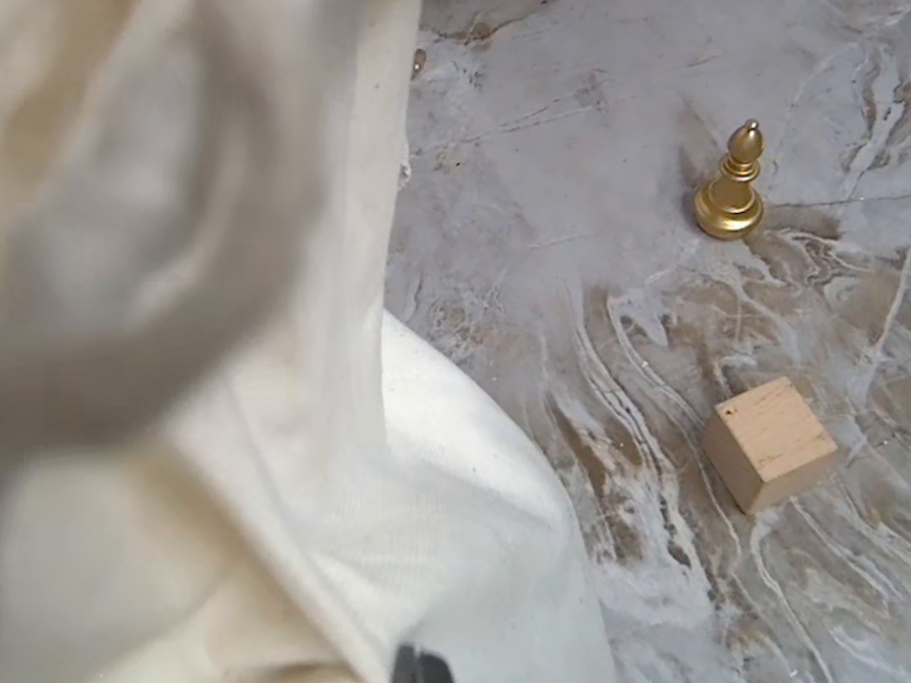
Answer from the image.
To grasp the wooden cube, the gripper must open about 4 cm.
